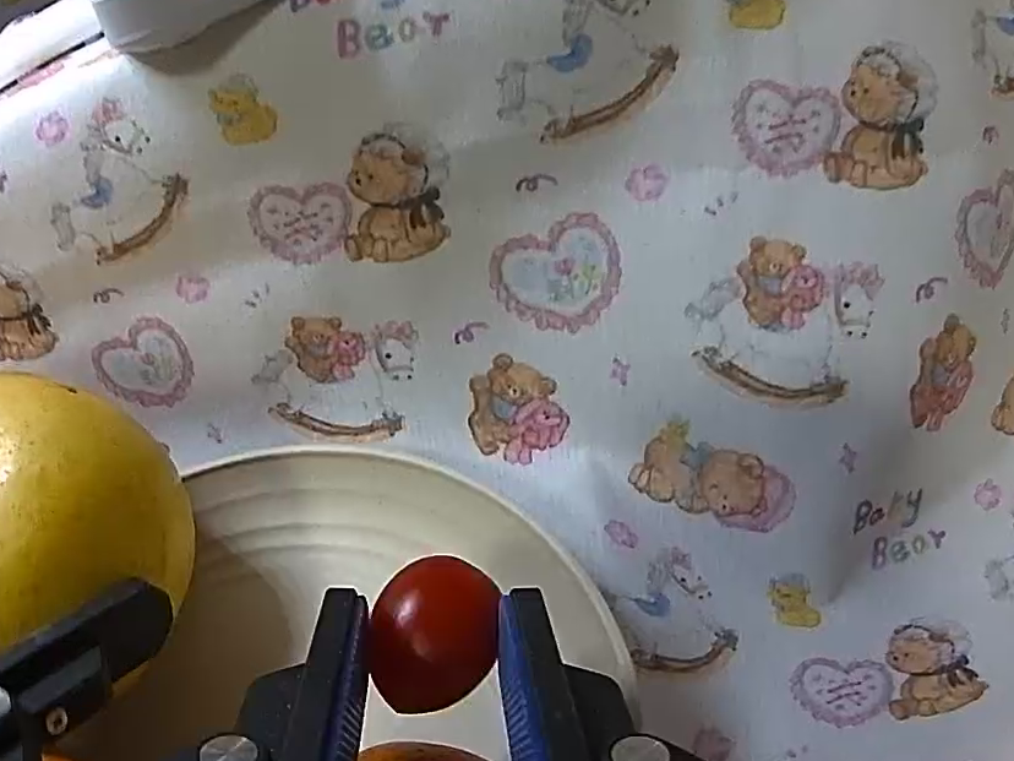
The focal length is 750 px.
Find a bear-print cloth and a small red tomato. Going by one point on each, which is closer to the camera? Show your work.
Bear-print cloth: pixel (800, 201), depth ≈ 17.0 cm
Small red tomato: pixel (432, 656), depth ≈ 12.0 cm
Compare the depths: 12.0 < 17.0
Closer: small red tomato
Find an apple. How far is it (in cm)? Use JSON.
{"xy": [21, 473], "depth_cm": 13.6}
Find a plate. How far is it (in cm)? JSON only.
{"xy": [309, 520], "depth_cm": 21.2}
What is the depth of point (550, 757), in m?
0.08
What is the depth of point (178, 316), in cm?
21.8
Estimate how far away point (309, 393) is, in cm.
23.2
